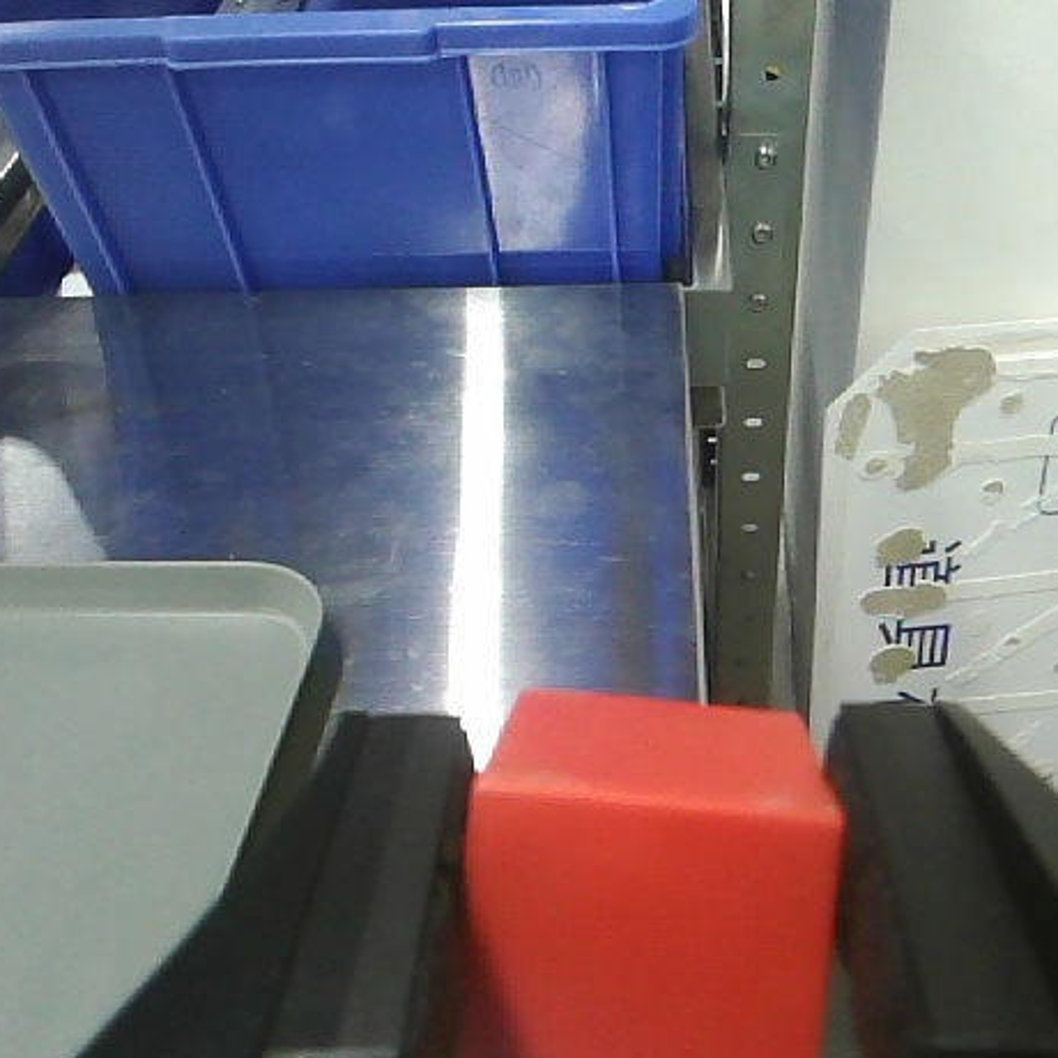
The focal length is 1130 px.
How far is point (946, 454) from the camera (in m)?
0.919
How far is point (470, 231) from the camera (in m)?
0.604
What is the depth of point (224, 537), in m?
0.450
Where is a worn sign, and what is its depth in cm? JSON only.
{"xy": [1015, 537], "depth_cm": 97.0}
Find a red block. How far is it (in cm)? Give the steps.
Pixel: (656, 872)
Endpoints: (466, 876), (836, 893)
Apparent span = √((836 − 466)² + (893 − 876)²) = 370 px
Actual span ≈ 3.1 cm
Depth = focal length × actual span / apparent span = 1130 × 3.1 / 370 = 9.5 cm
